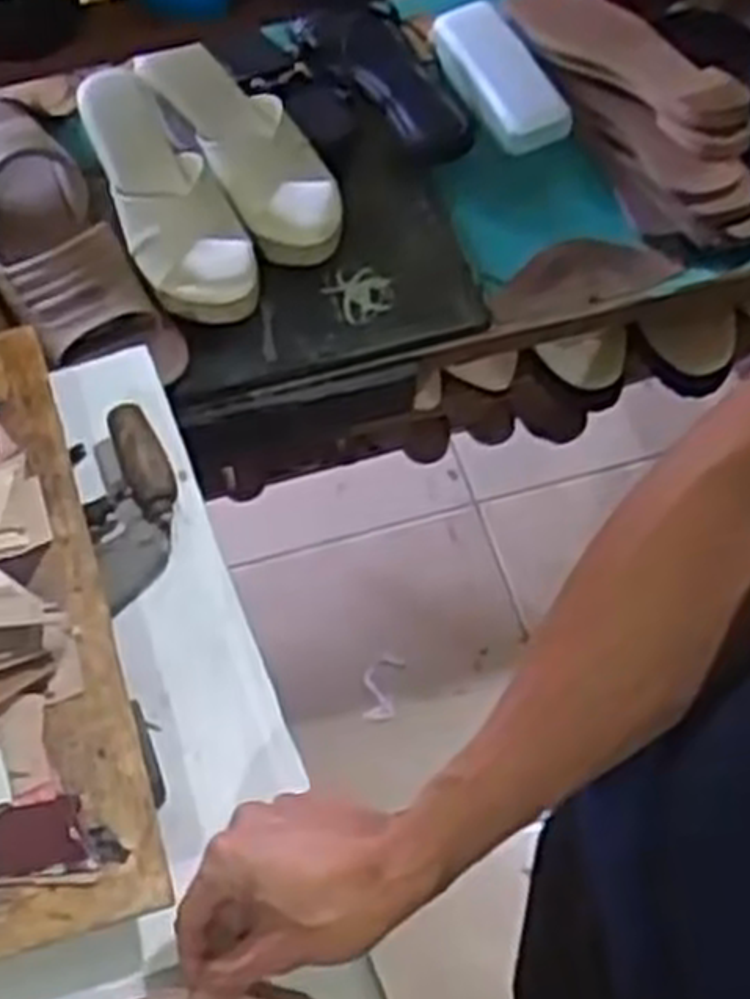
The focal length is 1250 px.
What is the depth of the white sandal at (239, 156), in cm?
99.4
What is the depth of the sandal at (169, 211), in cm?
97.1
